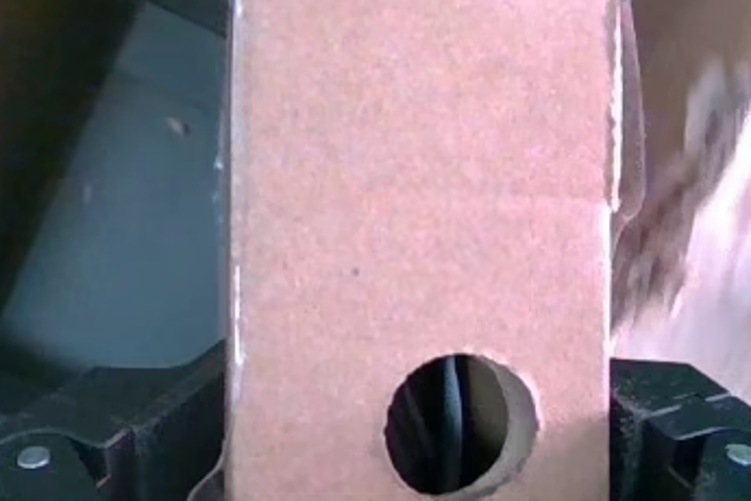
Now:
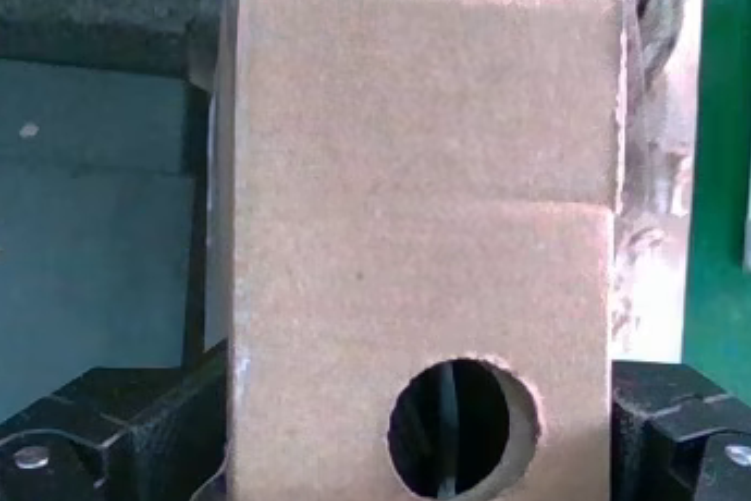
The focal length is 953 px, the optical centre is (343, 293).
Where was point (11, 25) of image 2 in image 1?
hidden
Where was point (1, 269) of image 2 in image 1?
[217, 207]
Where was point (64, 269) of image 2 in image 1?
hidden
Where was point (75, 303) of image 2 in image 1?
hidden
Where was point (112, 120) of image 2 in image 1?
hidden
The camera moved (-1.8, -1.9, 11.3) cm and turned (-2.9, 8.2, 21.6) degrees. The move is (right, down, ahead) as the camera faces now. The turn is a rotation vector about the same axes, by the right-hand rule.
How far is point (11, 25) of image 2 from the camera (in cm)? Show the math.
Same point in image 1: hidden, so can't triangulate
Depth by eye ~ 30.9 cm
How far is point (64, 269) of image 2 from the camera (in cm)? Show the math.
Same point in image 1: hidden, so can't triangulate
Depth by eye ~ 37.6 cm
